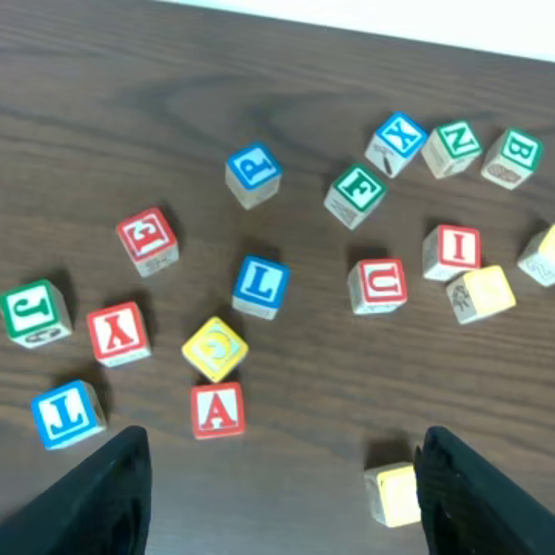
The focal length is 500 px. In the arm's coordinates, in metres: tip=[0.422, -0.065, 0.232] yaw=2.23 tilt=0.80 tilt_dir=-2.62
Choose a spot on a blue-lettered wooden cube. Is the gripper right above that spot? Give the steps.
Blue-lettered wooden cube: at (262, 282)
Where the gripper would land: (225, 453)
Error right in the image ≈ 0.018 m
Error up in the image ≈ 0.105 m
Image right, in the arm's axes = (cos(yaw), sin(yaw)) = (cos(2.23), sin(2.23)) = (-0.612, 0.790)
Image up, in the arm's axes = (-sin(yaw), cos(yaw)) = (-0.790, -0.612)
Move = error right × image right + error up × image up = 0.018 × (-0.612, 0.790) + 0.105 × (-0.790, -0.612) = (-0.094, -0.050) m
New position = tip + move = (0.422, -0.065) + (-0.094, -0.050) = (0.328, -0.115) m
Distance to move = √((-0.094)² + (-0.050)²) = 0.106 m
Lined up (within 0.02 m)? 0.106 ≥ 0.02, so no
